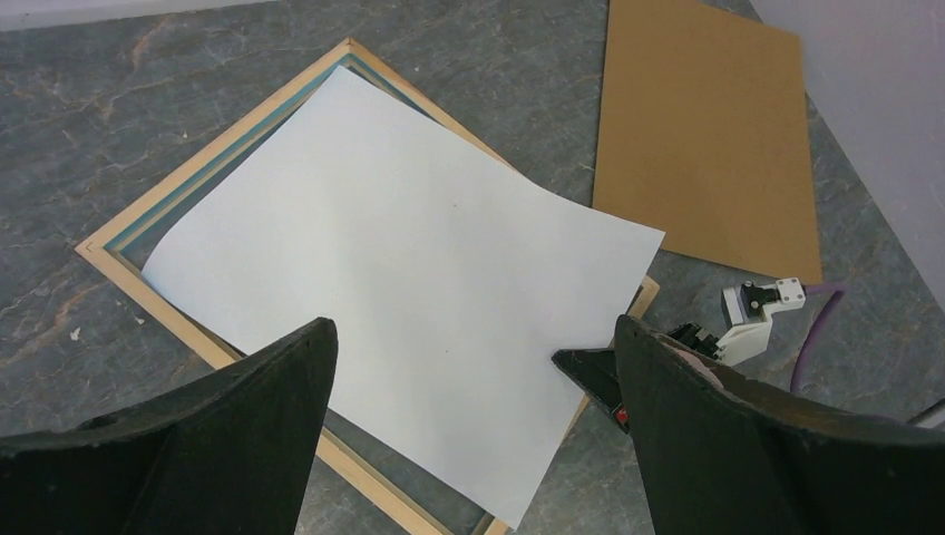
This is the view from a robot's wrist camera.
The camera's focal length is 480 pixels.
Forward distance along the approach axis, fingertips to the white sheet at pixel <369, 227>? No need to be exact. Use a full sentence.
Moving straight along its axis, the tool tip reaches the level of the white sheet at pixel <369, 227> after 26 centimeters.
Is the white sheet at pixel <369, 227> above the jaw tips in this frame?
Yes.
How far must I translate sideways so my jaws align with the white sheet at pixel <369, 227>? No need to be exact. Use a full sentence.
The arm's lateral step to align the jaws with the white sheet at pixel <369, 227> is 11 centimeters to the left.
